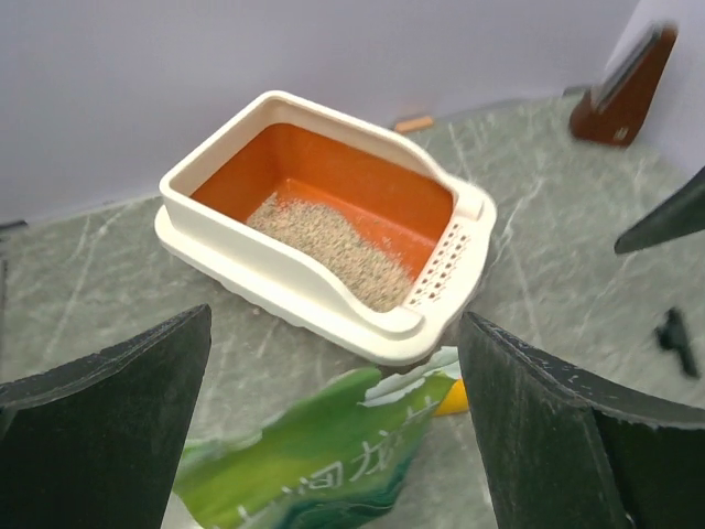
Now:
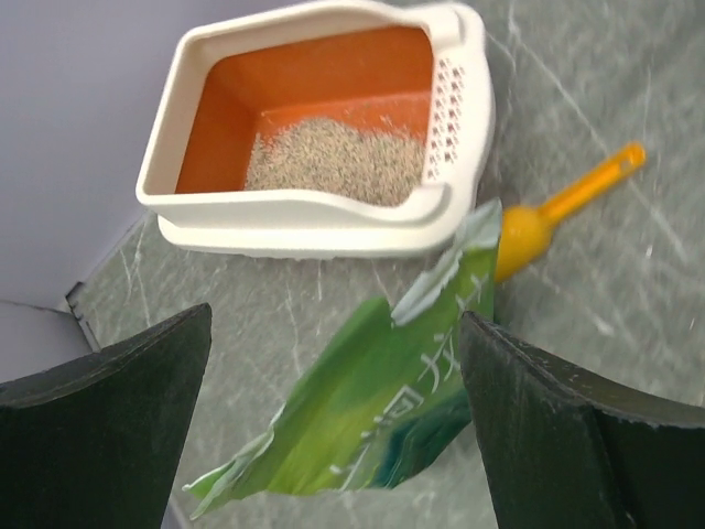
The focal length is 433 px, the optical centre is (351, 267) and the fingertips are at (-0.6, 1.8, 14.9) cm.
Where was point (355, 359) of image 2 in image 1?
[318, 416]
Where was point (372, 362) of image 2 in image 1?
[329, 426]
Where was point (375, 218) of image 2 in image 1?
[355, 312]
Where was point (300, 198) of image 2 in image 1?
[306, 263]
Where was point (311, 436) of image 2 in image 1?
[247, 465]
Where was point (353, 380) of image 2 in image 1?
[306, 433]
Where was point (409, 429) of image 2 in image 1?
[305, 509]
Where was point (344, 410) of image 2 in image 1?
[284, 457]
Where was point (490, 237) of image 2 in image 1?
[455, 372]
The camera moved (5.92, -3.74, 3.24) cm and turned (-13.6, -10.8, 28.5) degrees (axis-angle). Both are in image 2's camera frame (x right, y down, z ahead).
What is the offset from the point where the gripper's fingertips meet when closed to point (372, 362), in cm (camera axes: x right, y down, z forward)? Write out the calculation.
Same point in image 1: (329, 426)
Lens distortion: small
With the camera's turn undone = (329, 426) rotated by (13.6, 10.8, -28.5) degrees = (459, 295)
Shift in x = 459 - 372 = 87 px
Pixels from centre = 459 - 351 = 108 px
Depth = (focal length * move right - pixels from centre * move ahead) / shift = (433 * 5.92 - 108 * 3.24) / 87 = (2563.36 - 349.92) / 87 = 2213.44 / 87 = 25.4 cm
Right of the camera = (x - centre x) * depth / focal length = (372 - 351) * 25.4 / 433 = 1.2 cm
Down from the camera = (y - centre y) * depth / focal length = (362 - 267) * 25.4 / 433 = 5.6 cm
From the fingertips = (right, down, depth) - fingertips = (1.2, 5.6, 25.4) - (-0.6, 1.8, 14.9) = (1.8, 3.8, 10.5) cm
If I closed now, would that point be between the fingertips? no
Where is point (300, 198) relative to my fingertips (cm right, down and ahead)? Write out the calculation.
Same point in image 1: (306, 263)
Lens distortion: small
With the camera's turn undone = (306, 263) rotated by (13.6, 10.8, -28.5) degrees = (363, 165)
Shift in x = 363 - 300 = 63 px
Pixels from centre = 363 - 351 = 12 px
Depth = (focal length * move right - pixels from centre * move ahead) / shift = (433 * 5.92 - 12 * 3.24) / 63 = (2563.36 - 38.88) / 63 = 2524.48 / 63 = 40.1 cm
Right of the camera = (x - centre x) * depth / focal length = (300 - 351) * 40.1 / 433 = -4.7 cm
Down from the camera = (y - centre y) * depth / focal length = (198 - 267) * 40.1 / 433 = -6.4 cm
From the fingertips = (right, down, depth) - fingertips = (-4.7, -6.4, 40.1) - (-0.6, 1.8, 14.9) = (-4.1, -8.2, 25.2) cm
If I closed now, would that point be between the fingertips? no
